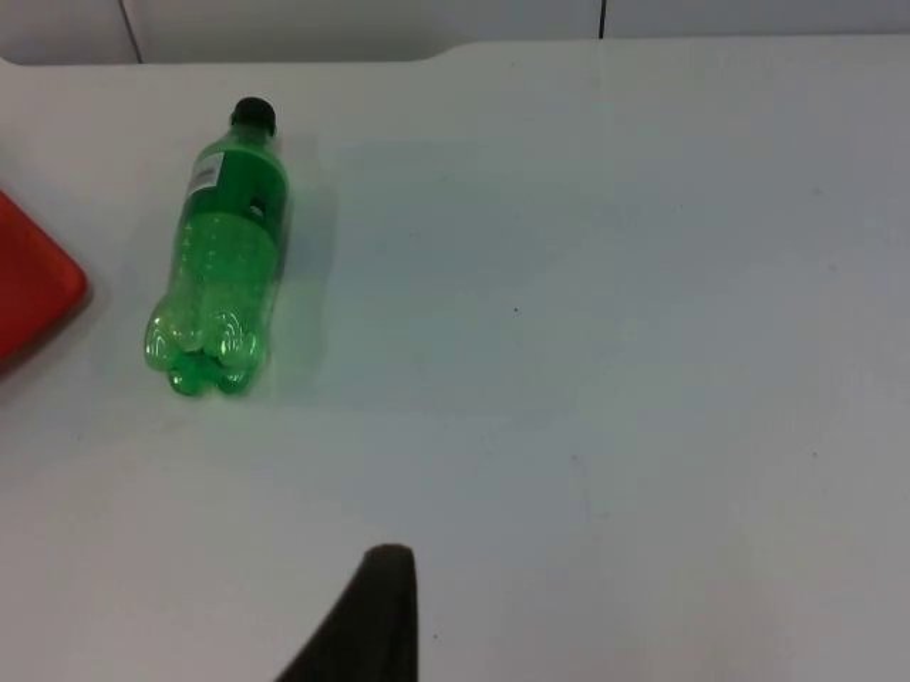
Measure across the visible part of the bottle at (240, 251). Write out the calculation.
Actual size: about 6.0 cm
Edge pixels: (177, 233), (278, 263)
Size in the image = sqrt((278 - 177)^2 + (263 - 233)^2) = 105 px
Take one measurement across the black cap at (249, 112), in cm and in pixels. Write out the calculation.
Actual size: about 2.8 cm
Edge pixels: (235, 108), (274, 119)
Size in the image = sqrt((274 - 235)^2 + (119 - 108)^2) = 41 px
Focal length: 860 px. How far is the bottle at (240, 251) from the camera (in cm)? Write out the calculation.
Distance = focal length * actual size / size in the image = 860 * 6.0 / 105 = 49.1 cm
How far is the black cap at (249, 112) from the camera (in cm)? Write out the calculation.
Distance = focal length * actual size / size in the image = 860 * 2.8 / 41 = 58.7 cm
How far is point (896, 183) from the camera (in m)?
0.59
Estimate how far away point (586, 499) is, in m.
0.44
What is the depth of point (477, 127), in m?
0.65
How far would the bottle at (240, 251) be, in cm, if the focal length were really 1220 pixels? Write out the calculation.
Distance = focal length * actual size / size in the image = 1220 * 6.0 / 105 = 69.7 cm
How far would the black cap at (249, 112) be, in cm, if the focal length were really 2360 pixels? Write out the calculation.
Distance = focal length * actual size / size in the image = 2360 * 2.8 / 41 = 161.2 cm
